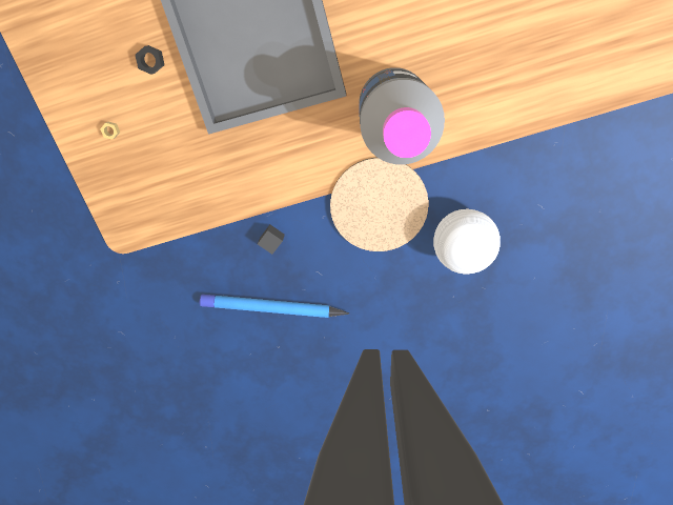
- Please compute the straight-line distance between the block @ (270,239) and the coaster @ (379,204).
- 10.2 centimetres.
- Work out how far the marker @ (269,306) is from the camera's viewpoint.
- 55.1 centimetres.
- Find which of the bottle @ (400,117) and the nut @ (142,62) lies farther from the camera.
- The nut.
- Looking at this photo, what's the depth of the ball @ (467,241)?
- 47.4 centimetres.
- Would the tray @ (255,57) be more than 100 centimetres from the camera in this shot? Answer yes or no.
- No.
